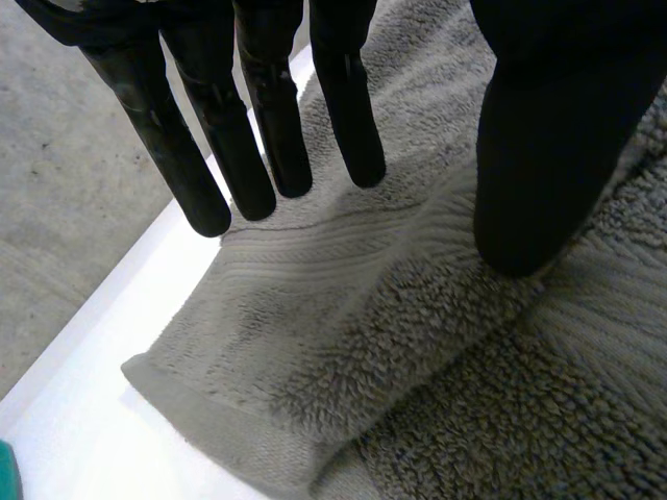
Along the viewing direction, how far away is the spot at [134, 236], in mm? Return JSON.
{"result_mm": 606}

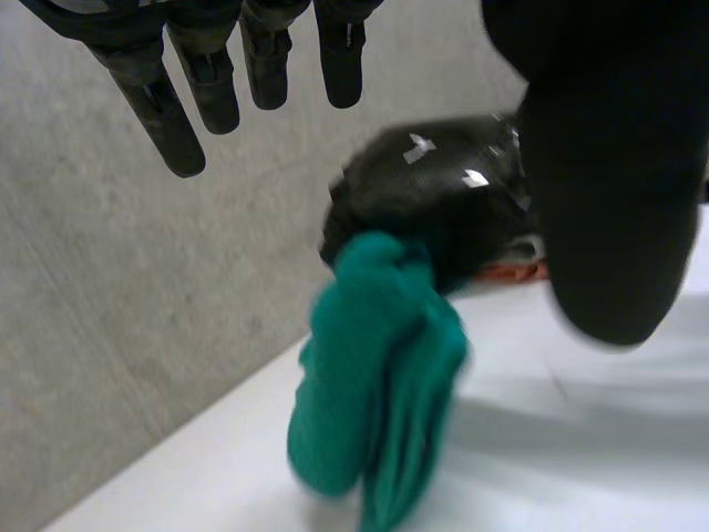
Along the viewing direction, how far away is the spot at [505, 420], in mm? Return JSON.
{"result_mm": 373}

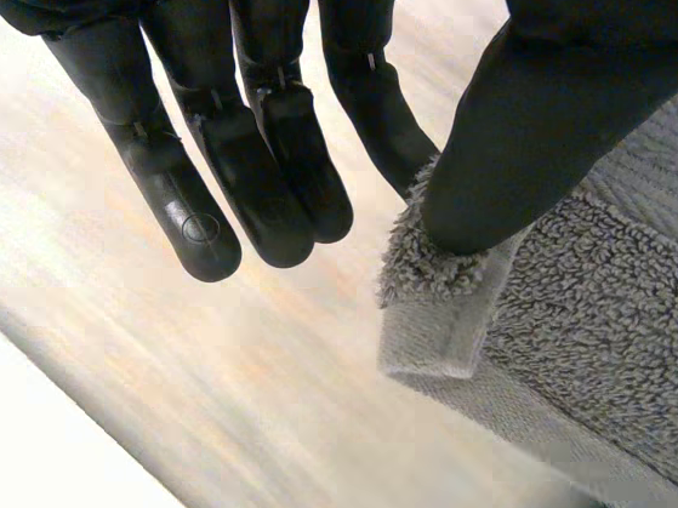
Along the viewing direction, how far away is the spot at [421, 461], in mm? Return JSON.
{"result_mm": 515}

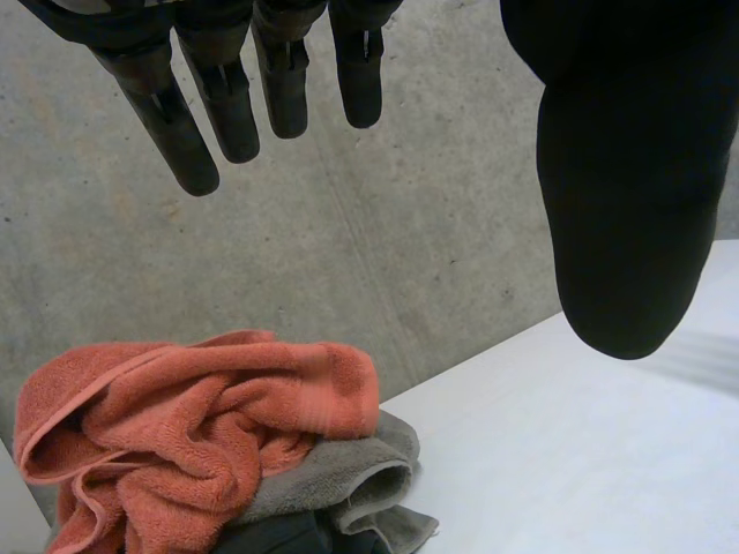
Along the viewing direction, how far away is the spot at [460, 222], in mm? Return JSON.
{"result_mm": 776}

